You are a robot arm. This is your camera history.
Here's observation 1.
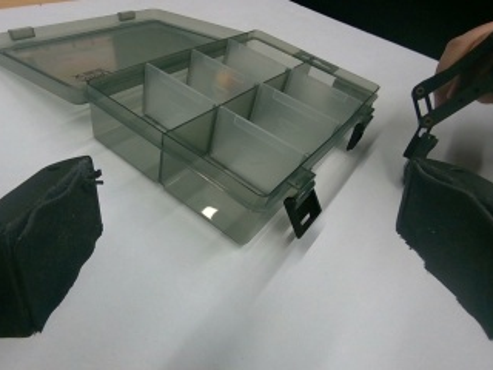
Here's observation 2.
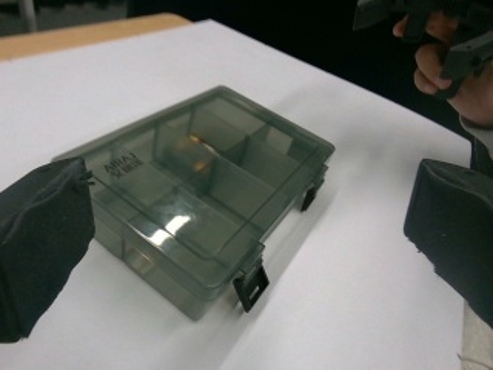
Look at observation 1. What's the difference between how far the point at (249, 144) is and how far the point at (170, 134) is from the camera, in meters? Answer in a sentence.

Relative to the point at (170, 134), the point at (249, 144) is further back by 0.029 meters.

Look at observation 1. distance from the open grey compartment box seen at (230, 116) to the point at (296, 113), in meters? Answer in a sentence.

From the open grey compartment box seen at (230, 116) to the point at (296, 113) it is 0.054 meters.

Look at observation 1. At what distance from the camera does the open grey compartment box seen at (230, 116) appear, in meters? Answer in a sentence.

The estimated depth of the open grey compartment box seen at (230, 116) from the camera is 0.204 meters.

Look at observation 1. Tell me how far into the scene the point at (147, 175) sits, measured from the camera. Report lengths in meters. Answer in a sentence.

From the lens, the point at (147, 175) is about 0.204 meters away.

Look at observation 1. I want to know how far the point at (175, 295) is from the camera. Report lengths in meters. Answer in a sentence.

The range from the camera to the point at (175, 295) is 0.156 meters.

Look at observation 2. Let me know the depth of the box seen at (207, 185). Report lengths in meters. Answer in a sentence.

The camera's distance to the box seen at (207, 185) comes out to 0.267 meters.

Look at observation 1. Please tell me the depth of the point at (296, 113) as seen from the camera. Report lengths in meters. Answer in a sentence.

Relative to the camera, the point at (296, 113) sits at a depth of 0.235 meters.

